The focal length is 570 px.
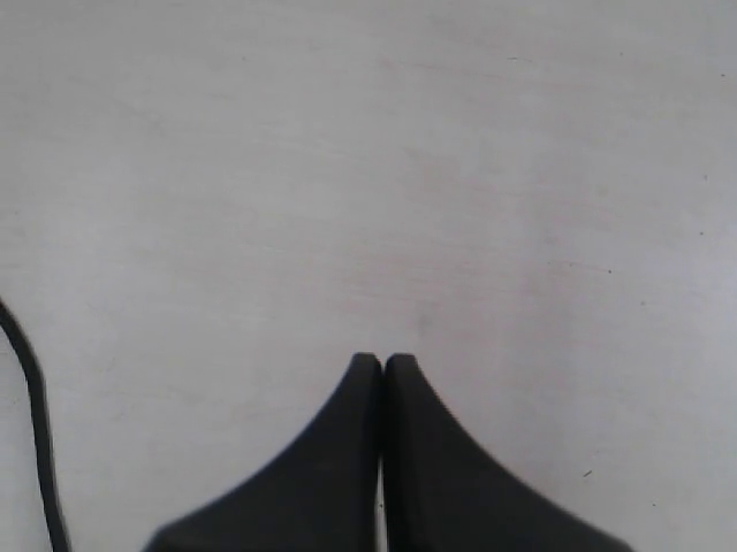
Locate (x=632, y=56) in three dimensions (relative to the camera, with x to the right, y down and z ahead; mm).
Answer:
(197, -145, 425)

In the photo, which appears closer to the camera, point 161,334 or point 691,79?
point 161,334

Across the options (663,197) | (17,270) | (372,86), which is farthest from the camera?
(663,197)

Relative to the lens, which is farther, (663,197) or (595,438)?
(663,197)

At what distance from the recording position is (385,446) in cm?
10.2

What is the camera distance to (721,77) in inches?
17.39

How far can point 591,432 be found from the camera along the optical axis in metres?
0.38

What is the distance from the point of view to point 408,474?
75 millimetres

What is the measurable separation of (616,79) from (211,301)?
326mm

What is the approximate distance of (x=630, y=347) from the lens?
393mm

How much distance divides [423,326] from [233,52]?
0.21 metres

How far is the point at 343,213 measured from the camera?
1.172ft

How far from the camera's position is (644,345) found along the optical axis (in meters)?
0.40

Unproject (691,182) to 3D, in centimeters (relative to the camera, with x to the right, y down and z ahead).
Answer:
(23.9, -5.1, 42.2)

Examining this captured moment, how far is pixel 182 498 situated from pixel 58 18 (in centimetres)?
28.3

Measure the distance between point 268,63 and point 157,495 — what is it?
0.26 metres

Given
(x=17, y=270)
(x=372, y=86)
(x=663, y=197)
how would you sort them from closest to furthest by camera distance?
(x=17, y=270), (x=372, y=86), (x=663, y=197)

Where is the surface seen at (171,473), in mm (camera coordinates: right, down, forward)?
(-108, 122, 314)

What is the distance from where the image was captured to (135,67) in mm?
339

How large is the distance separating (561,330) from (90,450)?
293 mm

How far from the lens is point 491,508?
64 millimetres

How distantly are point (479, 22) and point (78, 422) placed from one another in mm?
355

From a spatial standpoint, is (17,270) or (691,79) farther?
(691,79)
